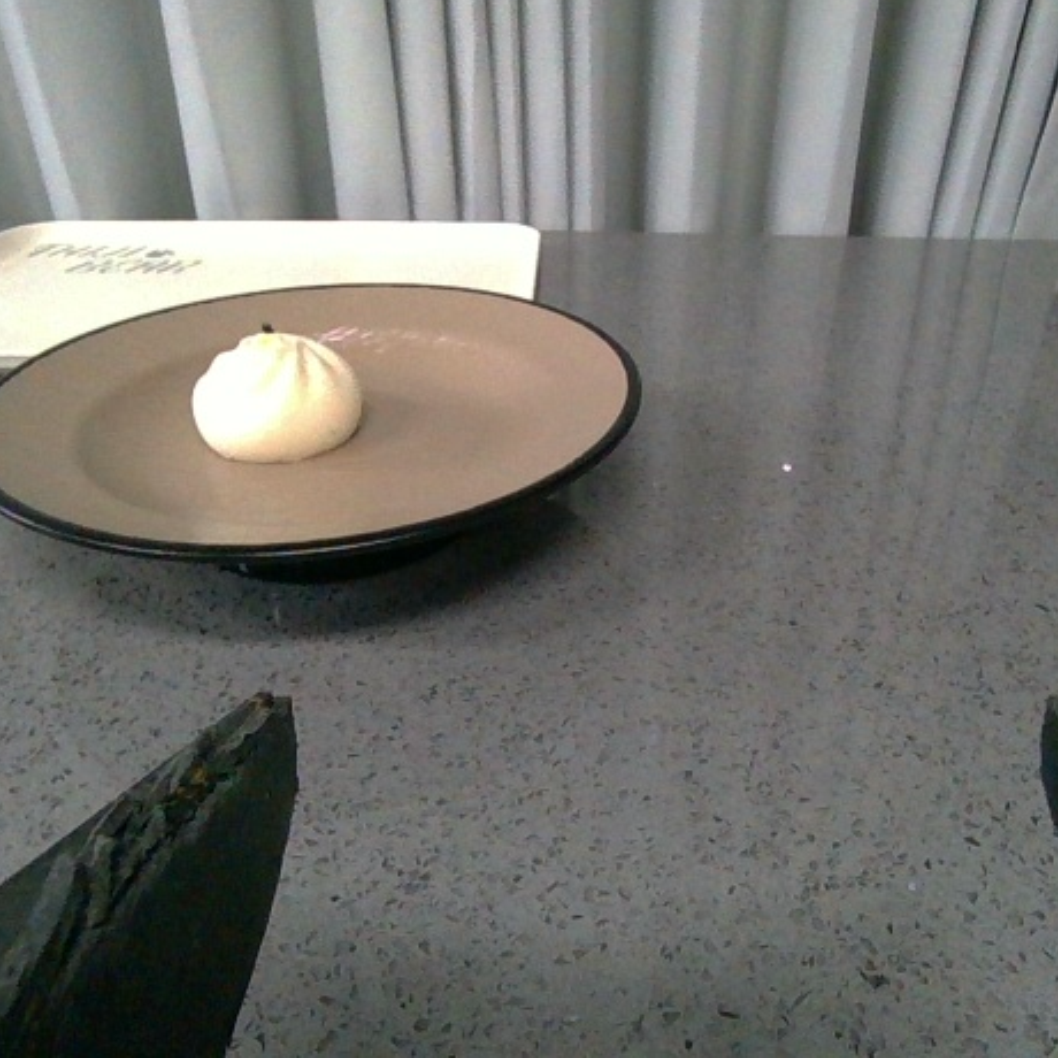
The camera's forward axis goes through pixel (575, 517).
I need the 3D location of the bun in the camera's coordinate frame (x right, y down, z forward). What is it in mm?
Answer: [-101, -41, 309]
